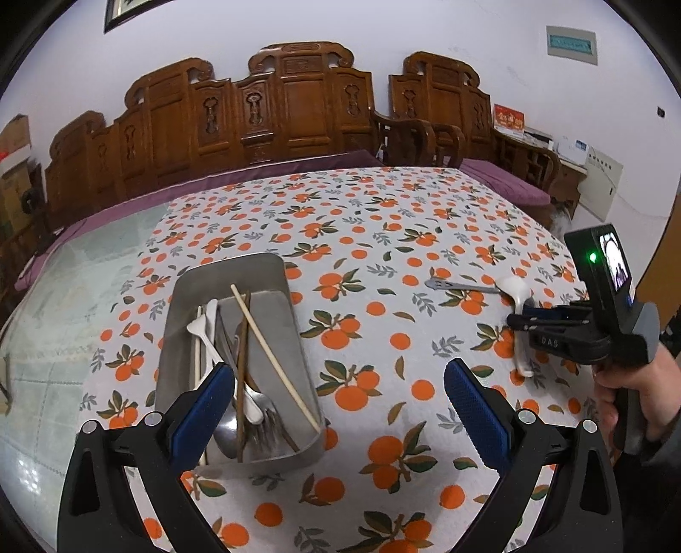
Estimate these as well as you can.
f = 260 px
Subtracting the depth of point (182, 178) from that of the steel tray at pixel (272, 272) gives -76.7 centimeters.
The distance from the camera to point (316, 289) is 31.1 centimeters.
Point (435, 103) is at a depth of 112.8 centimeters.
